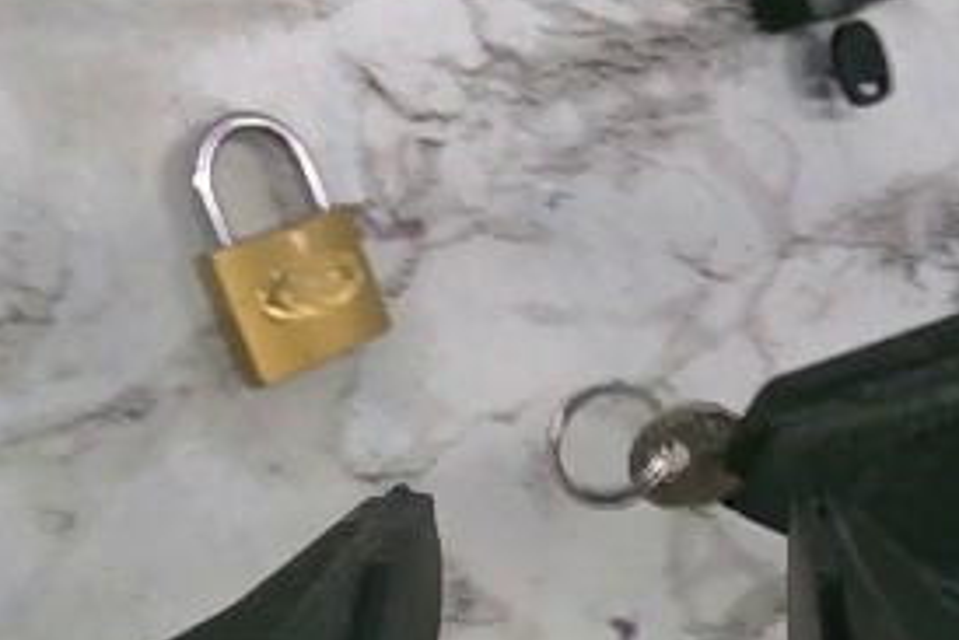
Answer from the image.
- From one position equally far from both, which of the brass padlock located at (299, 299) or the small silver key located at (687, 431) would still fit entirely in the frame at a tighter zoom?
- the small silver key
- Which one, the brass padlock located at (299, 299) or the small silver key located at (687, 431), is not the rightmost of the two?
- the brass padlock
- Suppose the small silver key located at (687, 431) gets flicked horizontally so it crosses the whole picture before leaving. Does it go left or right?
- left
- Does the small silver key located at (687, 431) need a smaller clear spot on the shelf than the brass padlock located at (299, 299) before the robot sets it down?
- yes
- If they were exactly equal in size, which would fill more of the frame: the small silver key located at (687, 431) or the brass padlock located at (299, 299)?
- the small silver key
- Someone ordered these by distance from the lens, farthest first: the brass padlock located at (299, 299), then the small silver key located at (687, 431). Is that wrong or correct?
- correct
